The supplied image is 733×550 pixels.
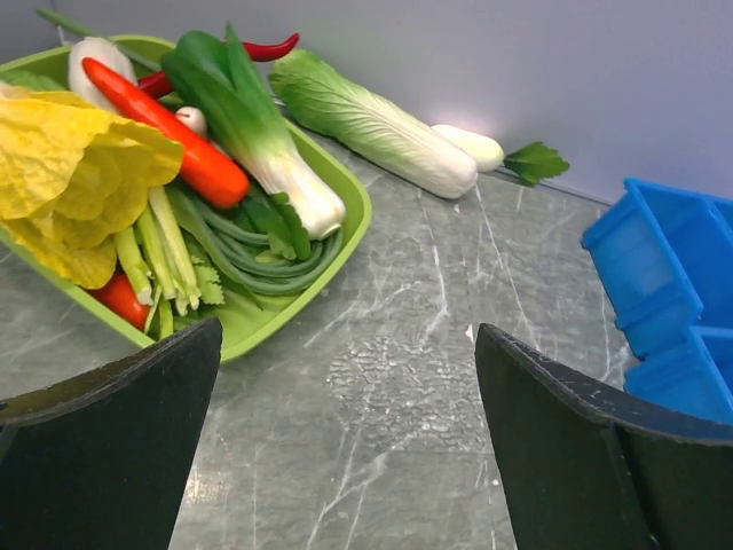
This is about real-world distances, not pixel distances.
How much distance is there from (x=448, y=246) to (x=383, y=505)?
1.064 ft

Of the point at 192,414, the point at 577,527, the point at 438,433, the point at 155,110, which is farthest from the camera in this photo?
the point at 438,433

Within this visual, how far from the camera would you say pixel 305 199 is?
1.468 feet

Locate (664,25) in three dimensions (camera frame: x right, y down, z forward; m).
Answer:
(0.371, -0.312, 0.549)

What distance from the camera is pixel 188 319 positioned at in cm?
38.8

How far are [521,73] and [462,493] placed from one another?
0.533m

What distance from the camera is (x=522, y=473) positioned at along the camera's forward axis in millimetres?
103

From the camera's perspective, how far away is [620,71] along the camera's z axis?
1.968 feet

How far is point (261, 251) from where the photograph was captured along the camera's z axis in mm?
481

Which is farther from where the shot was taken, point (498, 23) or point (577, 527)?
point (498, 23)

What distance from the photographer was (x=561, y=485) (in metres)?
0.083

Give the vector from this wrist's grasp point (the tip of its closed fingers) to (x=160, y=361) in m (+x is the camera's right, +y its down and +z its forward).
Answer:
(-0.043, 0.002, -0.043)

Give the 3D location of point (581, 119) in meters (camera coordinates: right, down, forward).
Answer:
(0.323, -0.236, 0.664)

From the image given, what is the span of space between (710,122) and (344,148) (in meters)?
0.541

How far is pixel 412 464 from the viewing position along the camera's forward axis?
0.422 meters

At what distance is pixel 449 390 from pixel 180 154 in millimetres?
347

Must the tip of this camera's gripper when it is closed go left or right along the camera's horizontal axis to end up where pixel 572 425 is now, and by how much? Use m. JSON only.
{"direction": "right", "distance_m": 0.043}

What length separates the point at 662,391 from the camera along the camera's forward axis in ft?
1.683

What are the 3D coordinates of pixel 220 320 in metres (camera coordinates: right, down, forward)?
(-0.138, 0.040, 0.428)

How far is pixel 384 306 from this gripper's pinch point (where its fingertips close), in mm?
358

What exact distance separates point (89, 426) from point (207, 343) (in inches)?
2.30

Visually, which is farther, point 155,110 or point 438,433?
point 438,433

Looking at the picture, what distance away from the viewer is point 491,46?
58.0 cm

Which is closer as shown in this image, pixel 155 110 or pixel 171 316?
pixel 171 316

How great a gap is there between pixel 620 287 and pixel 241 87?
0.549 meters

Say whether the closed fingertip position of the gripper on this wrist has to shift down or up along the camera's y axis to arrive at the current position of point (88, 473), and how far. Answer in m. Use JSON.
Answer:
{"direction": "down", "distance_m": 0.017}

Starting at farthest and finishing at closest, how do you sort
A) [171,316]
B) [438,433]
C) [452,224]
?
[452,224] > [438,433] > [171,316]
